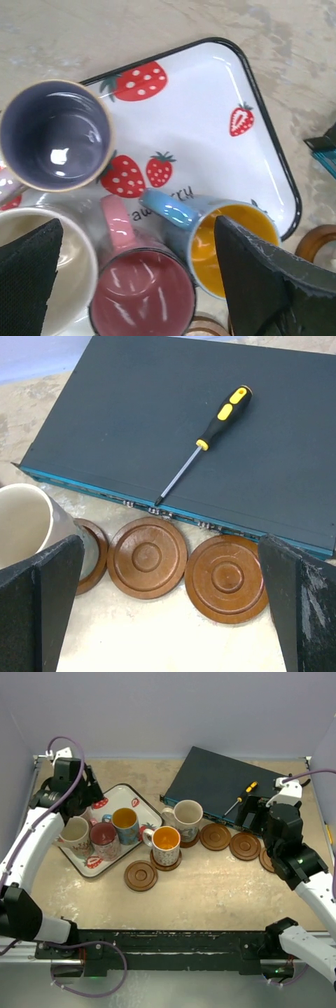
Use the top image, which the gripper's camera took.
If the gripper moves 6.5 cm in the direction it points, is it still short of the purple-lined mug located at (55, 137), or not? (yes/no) Yes.
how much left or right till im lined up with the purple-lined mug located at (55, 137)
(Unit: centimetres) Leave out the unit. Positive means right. -10.0
